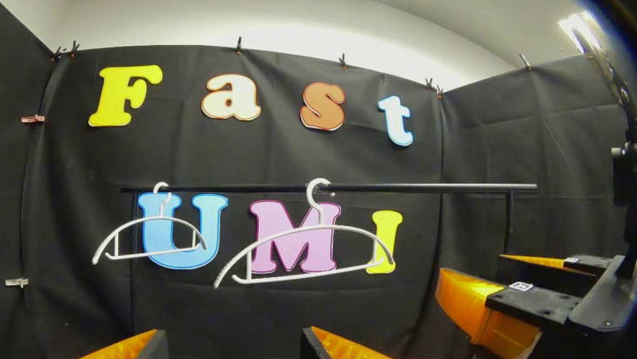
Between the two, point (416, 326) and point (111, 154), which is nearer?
point (111, 154)

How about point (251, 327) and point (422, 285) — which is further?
point (422, 285)

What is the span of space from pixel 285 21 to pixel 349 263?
58.08 inches

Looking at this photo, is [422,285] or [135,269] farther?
[422,285]

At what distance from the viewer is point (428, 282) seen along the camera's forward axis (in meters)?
1.279

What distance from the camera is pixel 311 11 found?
149.9cm

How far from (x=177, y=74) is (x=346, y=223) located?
3.165 ft

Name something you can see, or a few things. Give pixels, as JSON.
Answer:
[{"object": "black stand", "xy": [482, 188]}, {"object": "black rail", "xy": [420, 188]}]

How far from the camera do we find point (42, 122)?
66.4 cm

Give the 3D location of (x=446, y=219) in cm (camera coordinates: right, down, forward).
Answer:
(66.9, 20.4, 133.0)

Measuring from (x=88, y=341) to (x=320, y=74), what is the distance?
5.438 ft

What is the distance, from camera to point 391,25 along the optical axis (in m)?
1.661

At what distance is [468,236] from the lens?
48.99 inches

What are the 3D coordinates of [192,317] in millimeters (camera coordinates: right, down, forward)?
(-416, 556, 809)

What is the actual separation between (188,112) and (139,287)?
2.519ft

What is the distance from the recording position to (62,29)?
36.77 inches

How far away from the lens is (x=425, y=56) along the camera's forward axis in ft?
5.567

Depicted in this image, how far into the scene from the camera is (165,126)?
908mm
